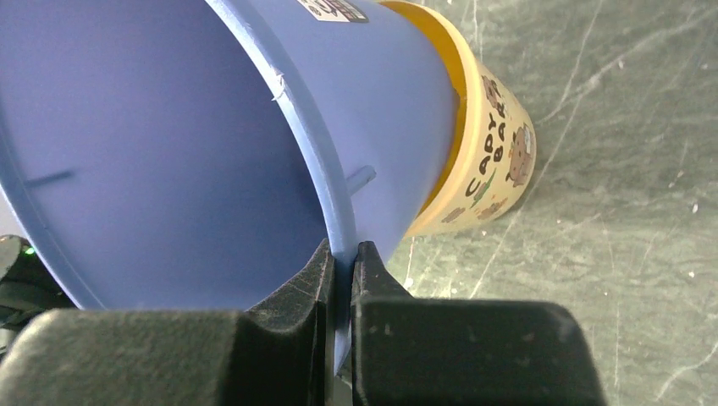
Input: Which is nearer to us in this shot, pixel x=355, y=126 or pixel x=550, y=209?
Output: Pixel x=355, y=126.
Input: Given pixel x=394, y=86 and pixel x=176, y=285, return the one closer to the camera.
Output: Pixel x=394, y=86.
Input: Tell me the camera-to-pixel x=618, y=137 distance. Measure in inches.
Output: 16.9 in.
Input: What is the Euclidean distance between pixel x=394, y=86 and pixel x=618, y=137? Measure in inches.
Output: 14.6 in.
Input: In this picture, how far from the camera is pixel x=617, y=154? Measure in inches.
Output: 16.8 in.
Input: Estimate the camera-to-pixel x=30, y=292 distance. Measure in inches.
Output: 12.9 in.
